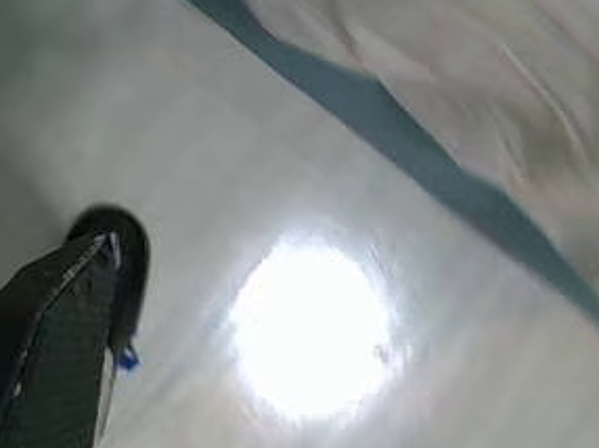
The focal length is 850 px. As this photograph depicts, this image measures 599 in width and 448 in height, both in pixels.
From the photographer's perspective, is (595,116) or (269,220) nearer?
(595,116)

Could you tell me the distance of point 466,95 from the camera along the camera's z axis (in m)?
0.399

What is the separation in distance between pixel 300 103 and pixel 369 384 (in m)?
0.239

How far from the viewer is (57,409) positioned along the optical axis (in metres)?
0.088

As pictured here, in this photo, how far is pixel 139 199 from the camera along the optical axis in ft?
2.212

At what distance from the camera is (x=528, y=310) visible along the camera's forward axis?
73.4 cm

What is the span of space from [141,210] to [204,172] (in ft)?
0.190

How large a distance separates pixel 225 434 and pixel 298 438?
60 millimetres

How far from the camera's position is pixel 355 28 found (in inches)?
15.92

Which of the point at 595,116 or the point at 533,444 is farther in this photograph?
the point at 533,444

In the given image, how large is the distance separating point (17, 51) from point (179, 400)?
0.997ft

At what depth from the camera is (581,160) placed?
0.383 m

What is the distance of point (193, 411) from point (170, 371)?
0.038m

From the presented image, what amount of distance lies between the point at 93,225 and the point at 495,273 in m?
0.337

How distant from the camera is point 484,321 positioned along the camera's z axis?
73.1cm

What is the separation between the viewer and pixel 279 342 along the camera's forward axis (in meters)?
0.704

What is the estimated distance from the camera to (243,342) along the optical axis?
69.9 cm

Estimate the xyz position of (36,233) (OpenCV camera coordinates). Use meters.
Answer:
(-0.203, 0.007, 0.659)

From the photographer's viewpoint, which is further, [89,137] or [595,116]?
[89,137]

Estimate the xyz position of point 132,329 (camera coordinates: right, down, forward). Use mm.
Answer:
(-133, 83, 688)

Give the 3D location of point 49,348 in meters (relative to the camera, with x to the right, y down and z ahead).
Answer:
(-0.025, 0.012, 0.087)
